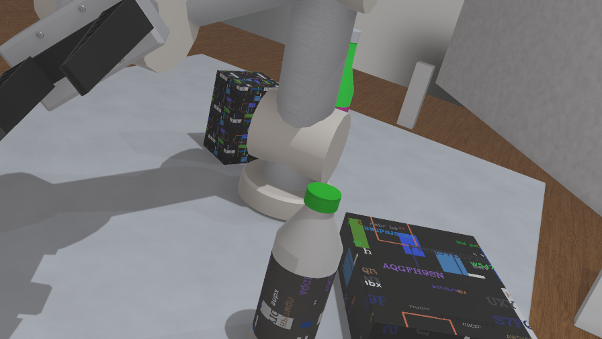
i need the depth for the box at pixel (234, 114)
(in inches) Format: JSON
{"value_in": 32.6}
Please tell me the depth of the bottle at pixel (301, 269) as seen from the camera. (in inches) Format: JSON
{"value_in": 18.5}
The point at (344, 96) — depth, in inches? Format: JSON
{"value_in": 34.5}
